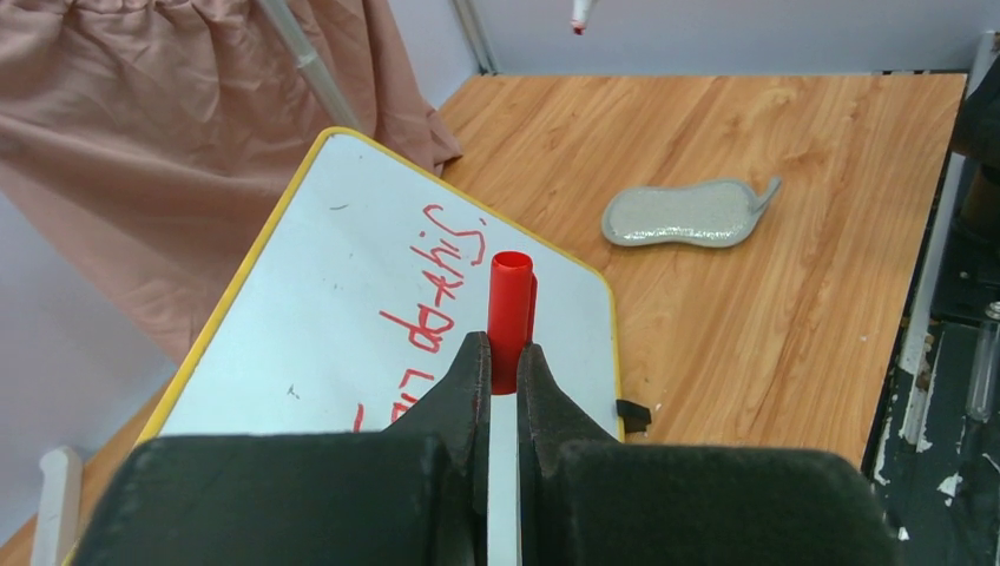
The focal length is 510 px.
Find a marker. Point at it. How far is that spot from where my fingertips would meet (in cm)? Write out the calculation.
Where the fingertips would meet: pixel (506, 351), depth ≈ 14.9 cm
Marker: pixel (512, 277), depth ≈ 13.0 cm
Ahead = object depth − fingertip depth = 13.0 − 14.9 = -1.9 cm
Right of the fingertips ≈ 0.2 cm
Down from the fingertips ≈ -2.1 cm
Total distance = √(ahead² + right² + down²) = √((-1.9)² + 0.2² + (-2.1)²) = 2.8 cm
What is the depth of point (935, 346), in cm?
36.8
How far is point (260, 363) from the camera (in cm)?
25.2
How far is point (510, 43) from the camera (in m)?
0.92
